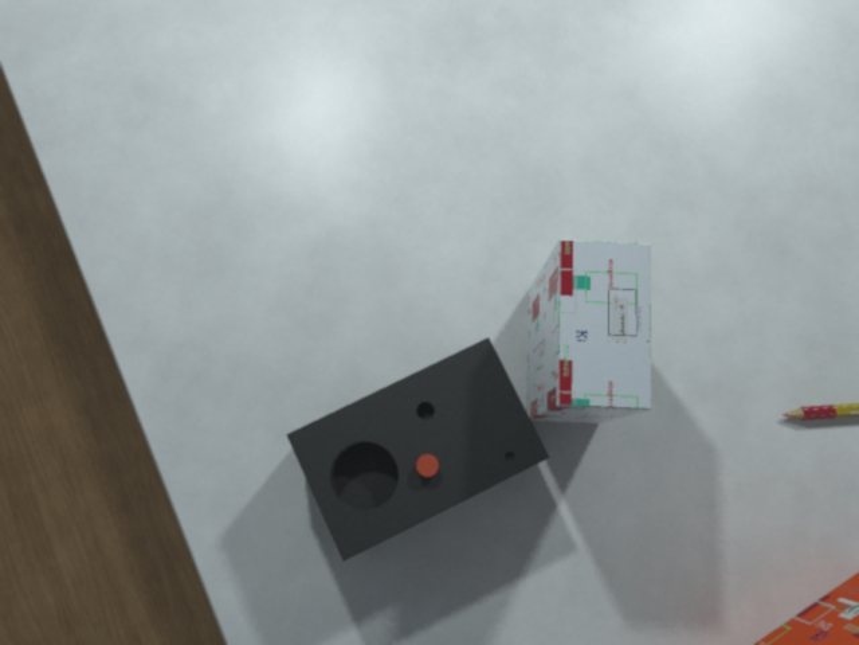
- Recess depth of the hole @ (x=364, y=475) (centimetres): 2
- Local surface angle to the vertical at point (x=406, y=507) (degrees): 90
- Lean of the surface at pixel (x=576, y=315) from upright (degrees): 90
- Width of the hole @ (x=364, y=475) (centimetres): 4
